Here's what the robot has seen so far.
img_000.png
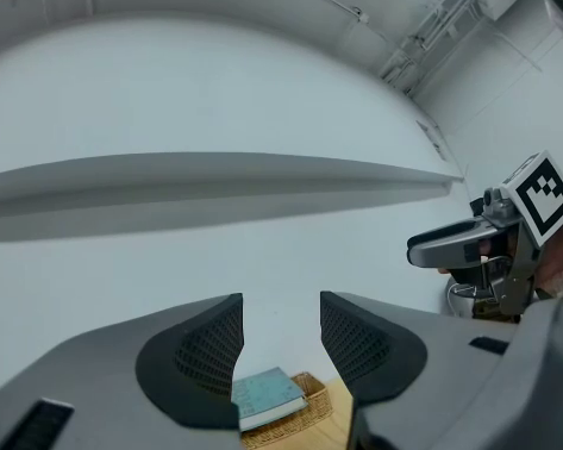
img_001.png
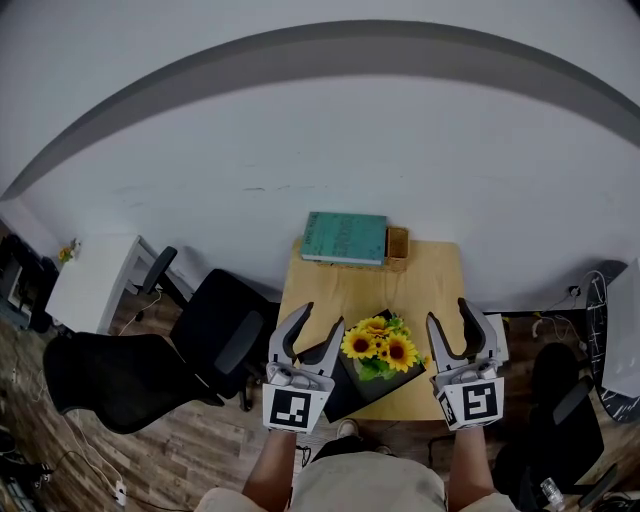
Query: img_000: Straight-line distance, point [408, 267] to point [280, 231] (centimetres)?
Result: 73 centimetres
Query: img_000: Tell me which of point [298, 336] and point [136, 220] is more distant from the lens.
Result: Point [298, 336]
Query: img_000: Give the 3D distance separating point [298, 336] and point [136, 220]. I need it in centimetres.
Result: 59 centimetres
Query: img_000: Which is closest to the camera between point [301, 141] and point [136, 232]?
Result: Point [136, 232]
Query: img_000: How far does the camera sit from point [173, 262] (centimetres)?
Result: 45 centimetres
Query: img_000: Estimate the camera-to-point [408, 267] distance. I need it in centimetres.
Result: 82 centimetres
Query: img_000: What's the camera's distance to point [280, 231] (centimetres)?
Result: 61 centimetres
